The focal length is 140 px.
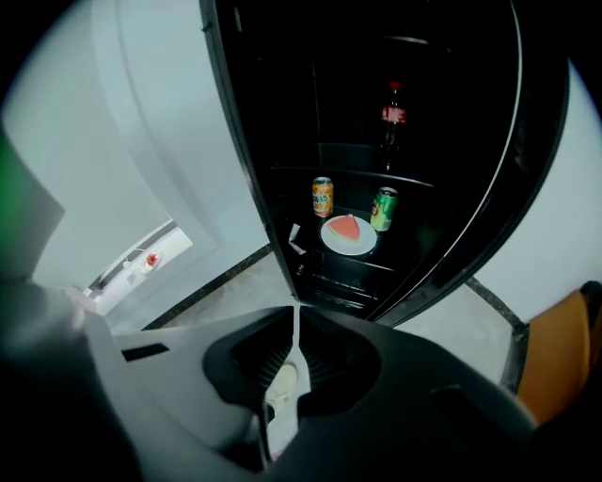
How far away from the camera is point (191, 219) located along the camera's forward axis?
54.0cm

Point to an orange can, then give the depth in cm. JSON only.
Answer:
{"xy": [322, 197], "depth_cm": 40.3}

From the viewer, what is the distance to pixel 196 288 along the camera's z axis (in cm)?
72.0

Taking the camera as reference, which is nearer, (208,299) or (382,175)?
(382,175)

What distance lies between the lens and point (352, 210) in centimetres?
44.0

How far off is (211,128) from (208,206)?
32.6 cm

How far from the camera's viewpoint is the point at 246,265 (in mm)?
897

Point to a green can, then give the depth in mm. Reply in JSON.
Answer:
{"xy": [383, 210], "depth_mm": 346}

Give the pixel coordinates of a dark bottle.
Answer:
[392,114]

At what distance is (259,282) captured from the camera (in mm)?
838

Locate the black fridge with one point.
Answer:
(274, 104)

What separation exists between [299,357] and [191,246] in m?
0.742

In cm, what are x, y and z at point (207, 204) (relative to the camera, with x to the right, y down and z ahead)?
(-41.3, -15.5, 55.9)

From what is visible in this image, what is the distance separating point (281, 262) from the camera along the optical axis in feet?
1.359

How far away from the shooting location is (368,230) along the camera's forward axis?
35.5 centimetres

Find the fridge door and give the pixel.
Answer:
[531, 152]

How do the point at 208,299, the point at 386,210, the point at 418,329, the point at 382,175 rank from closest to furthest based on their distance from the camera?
the point at 382,175 → the point at 386,210 → the point at 418,329 → the point at 208,299

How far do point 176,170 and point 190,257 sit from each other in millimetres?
416

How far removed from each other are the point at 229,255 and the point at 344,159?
0.748 metres

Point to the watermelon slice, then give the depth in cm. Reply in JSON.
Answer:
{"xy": [348, 229], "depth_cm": 35.7}

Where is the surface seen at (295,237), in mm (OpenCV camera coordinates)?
(-12, -5, 394)

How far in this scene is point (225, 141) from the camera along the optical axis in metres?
0.470

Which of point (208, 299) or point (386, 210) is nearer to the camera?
point (386, 210)
